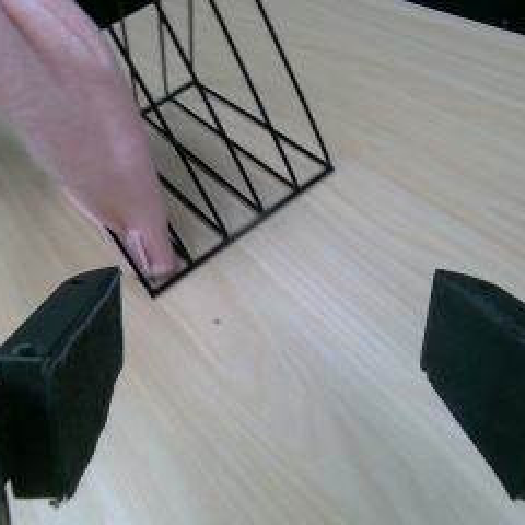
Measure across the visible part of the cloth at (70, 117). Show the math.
Actual size ≈ 6.3 cm
Edge pixels: (29, 152), (124, 75)
Size in pixels = √((124 − 29)² + (152 − 75)²) = 122 px
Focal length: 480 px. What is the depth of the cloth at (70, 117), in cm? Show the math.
Depth = focal length × actual size / size in pixels = 480 × 6.3 / 122 = 24.8 cm
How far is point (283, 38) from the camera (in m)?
0.478
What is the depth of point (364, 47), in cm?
43.9
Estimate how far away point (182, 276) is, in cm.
31.8
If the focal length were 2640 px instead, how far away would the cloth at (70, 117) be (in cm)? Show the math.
Depth = focal length × actual size / size in pixels = 2640 × 6.3 / 122 = 136.3 cm
